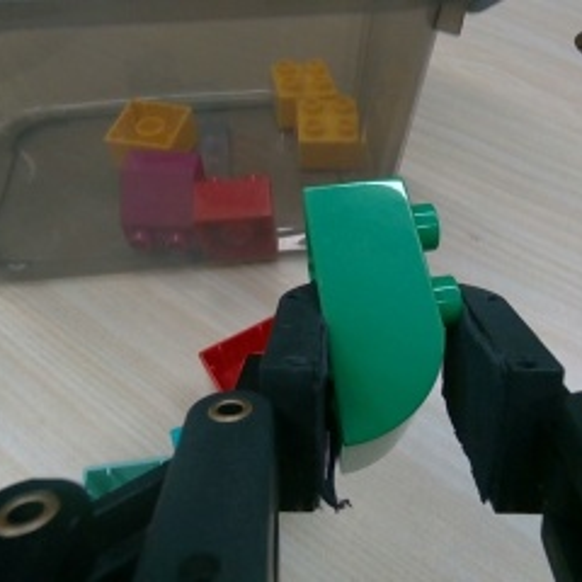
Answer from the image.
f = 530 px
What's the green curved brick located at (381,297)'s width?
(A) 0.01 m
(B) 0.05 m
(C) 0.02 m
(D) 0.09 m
(C) 0.02 m

